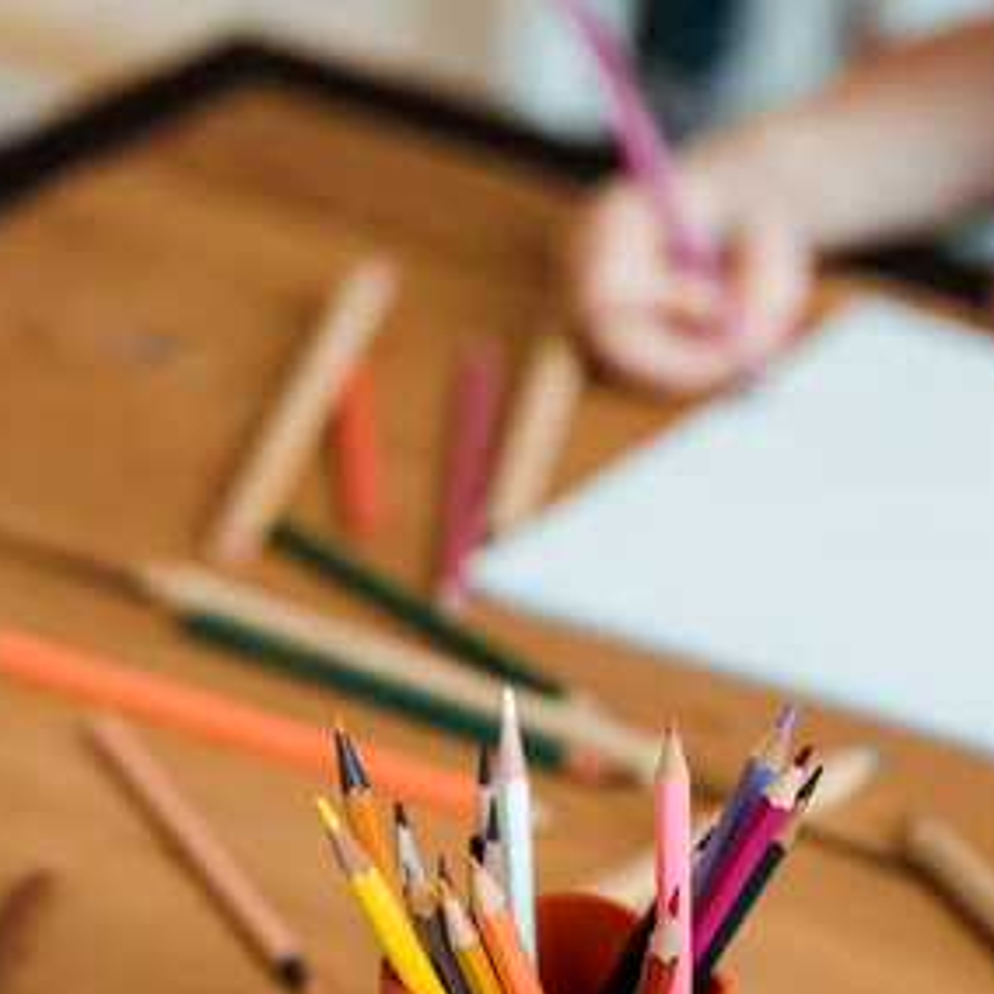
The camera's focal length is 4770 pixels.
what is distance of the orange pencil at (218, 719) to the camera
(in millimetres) ~1131 millimetres
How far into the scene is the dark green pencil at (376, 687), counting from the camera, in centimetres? ~114.9 centimetres
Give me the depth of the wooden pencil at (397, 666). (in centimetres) ~115.4 centimetres
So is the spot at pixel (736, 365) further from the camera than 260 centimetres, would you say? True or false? false
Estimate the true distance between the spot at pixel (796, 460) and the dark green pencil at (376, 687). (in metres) ~0.173 metres
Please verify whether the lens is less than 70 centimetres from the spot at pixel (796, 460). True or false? false
